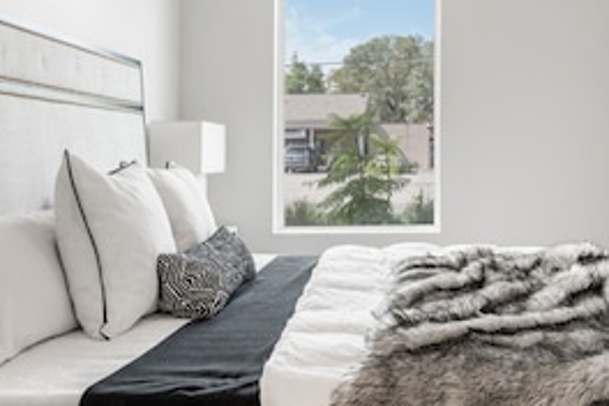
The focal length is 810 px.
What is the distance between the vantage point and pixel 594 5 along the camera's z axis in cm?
432

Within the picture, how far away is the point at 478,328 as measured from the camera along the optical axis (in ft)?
5.71

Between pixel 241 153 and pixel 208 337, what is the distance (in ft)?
8.65

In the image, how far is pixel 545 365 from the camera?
1567 mm

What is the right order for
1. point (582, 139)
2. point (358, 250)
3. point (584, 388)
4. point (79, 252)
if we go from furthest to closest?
point (582, 139) → point (358, 250) → point (79, 252) → point (584, 388)

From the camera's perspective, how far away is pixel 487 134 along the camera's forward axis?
4.46m

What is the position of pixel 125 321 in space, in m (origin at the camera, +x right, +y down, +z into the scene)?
(-0.45, 0.30, 2.22)

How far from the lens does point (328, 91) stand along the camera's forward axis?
15.5 ft

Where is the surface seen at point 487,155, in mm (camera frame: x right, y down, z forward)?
(1046, -269, 4479)

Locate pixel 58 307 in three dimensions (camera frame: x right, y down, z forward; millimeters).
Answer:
(-609, 261, 2191)

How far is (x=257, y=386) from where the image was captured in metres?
1.68

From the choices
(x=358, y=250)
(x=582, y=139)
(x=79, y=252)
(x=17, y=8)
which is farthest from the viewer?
(x=582, y=139)

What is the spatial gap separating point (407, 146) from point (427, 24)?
2.37ft

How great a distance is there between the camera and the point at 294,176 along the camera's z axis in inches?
187

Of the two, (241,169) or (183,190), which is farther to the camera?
(241,169)

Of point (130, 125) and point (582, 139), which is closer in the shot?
point (130, 125)

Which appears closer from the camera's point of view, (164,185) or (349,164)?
(164,185)

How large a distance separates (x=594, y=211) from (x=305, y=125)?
173cm

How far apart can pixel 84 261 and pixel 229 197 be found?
8.06ft

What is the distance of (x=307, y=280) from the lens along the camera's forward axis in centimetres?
285

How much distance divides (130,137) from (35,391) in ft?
6.37

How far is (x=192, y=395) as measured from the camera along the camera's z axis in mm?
1668

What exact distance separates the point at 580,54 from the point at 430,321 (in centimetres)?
302
